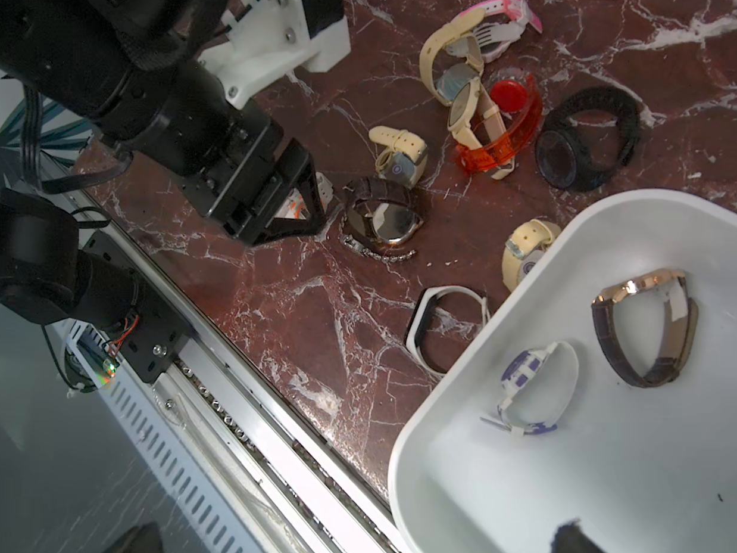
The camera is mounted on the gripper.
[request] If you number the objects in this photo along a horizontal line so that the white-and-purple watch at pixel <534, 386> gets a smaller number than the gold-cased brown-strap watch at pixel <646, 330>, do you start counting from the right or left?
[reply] Left
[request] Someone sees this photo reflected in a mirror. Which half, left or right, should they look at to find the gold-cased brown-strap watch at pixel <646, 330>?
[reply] Left
